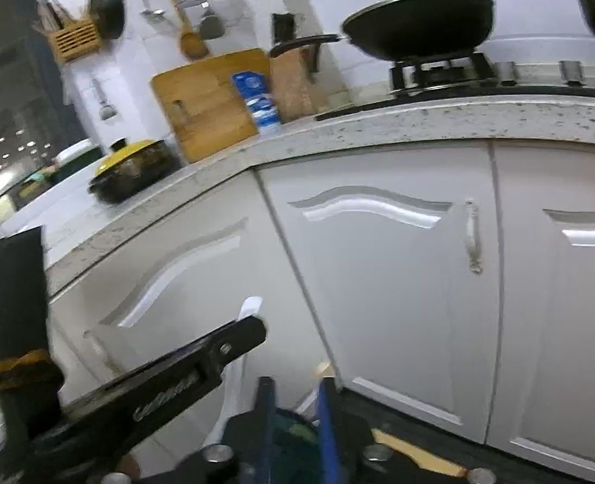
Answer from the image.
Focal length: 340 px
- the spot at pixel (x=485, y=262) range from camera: 16.5 inches.
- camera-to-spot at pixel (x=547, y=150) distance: 11.3 inches.
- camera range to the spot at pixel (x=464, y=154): 14.5 inches.
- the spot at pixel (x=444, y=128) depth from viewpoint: 13.8 inches.
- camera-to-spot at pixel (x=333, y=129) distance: 18.3 inches.
